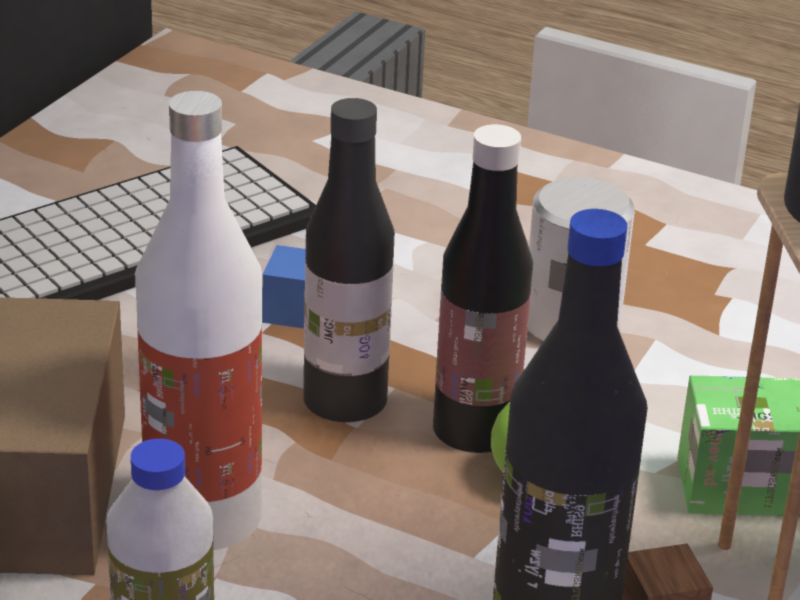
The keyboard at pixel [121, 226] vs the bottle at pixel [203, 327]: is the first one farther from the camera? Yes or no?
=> Yes
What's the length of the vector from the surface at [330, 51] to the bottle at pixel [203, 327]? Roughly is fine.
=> 6 feet
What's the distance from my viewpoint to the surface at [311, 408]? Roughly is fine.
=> 4 feet
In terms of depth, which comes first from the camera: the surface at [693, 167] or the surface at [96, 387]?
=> The surface at [96, 387]
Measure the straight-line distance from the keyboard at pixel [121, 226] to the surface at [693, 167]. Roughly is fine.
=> 5 feet
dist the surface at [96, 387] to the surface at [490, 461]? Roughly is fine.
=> 1 foot
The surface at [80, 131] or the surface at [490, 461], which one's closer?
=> The surface at [490, 461]
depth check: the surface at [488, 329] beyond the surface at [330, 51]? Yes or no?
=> No
